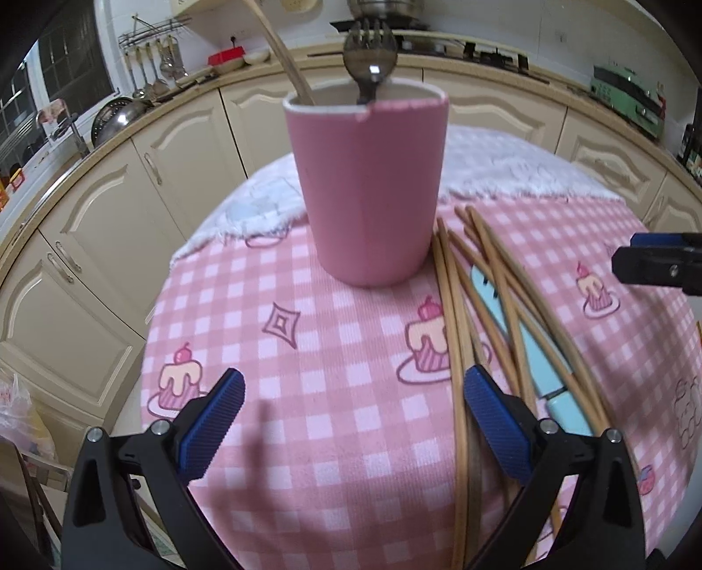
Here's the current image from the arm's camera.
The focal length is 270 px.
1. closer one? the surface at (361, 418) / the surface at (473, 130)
The surface at (361, 418).
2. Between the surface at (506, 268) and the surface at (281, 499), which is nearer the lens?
The surface at (281, 499).
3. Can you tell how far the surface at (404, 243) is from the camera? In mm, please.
144 mm.
